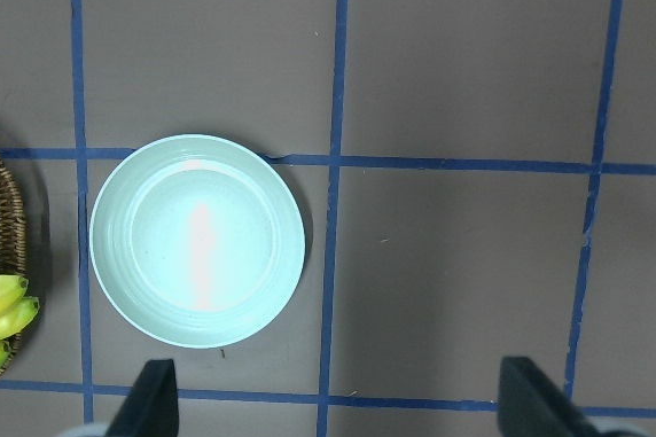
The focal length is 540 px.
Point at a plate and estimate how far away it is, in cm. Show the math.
Location: (198, 232)
Endpoints: (90, 240), (304, 240)
Size in the image = 304 - 90 = 214 px
True size ≈ 19.8 cm
Distance from the camera = focal length * true size / size in the image = 540 * 19.8 / 214 = 50.0 cm
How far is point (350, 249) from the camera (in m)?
0.51
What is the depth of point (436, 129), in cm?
49.2
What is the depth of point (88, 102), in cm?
49.7
